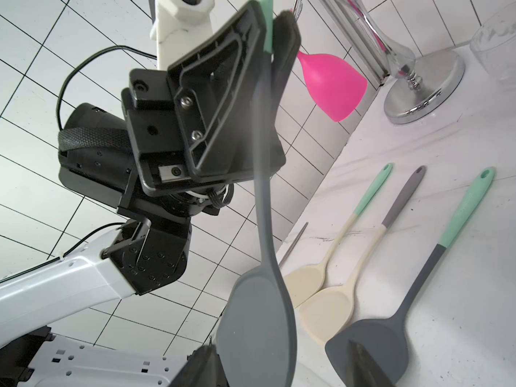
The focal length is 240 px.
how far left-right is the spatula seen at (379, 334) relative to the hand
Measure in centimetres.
right by 13.2 cm

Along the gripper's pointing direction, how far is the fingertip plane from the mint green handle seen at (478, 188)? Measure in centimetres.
23.9 cm

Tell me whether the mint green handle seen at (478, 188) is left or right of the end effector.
right

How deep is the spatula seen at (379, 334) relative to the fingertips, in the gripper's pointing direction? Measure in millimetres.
164 mm

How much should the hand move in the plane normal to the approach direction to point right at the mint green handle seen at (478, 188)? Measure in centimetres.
right by 25.8 cm, down by 2.1 cm

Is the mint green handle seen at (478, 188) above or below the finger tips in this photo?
above

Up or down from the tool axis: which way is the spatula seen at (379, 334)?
down

